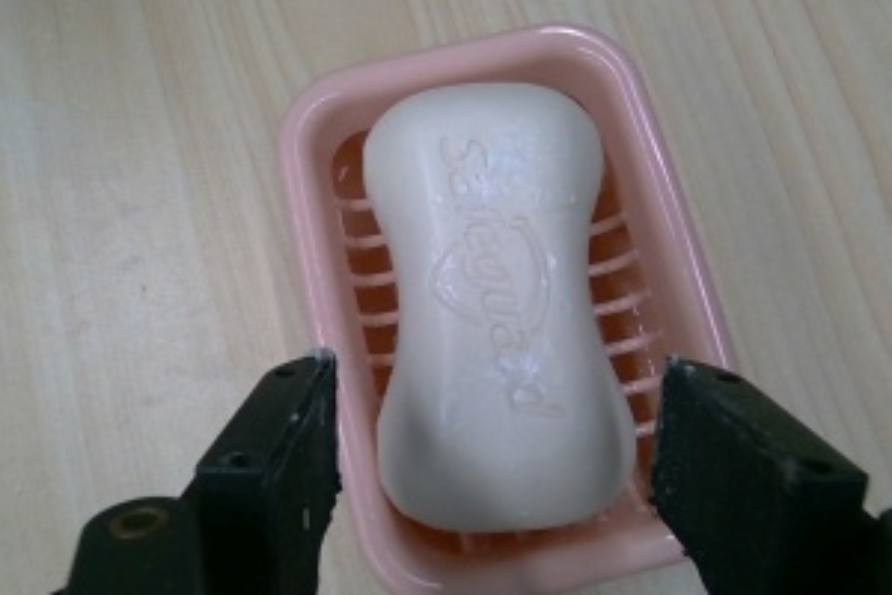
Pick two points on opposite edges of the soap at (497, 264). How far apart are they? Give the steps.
Actual size ≈ 8.8 cm
Opposite edges: (488, 83), (511, 532)
Apparent size = sqrt((511 - 488)^2 + (532 - 83)^2) = 450 px
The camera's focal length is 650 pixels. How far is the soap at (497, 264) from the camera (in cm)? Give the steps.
Distance = focal length * actual size / apparent size = 650 * 8.8 / 450 = 12.7 cm
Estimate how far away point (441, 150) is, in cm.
12.5
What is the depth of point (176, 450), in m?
0.165
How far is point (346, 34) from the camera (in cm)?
18.5
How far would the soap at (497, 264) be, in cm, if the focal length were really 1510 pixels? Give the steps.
Distance = focal length * actual size / apparent size = 1510 * 8.8 / 450 = 29.5 cm
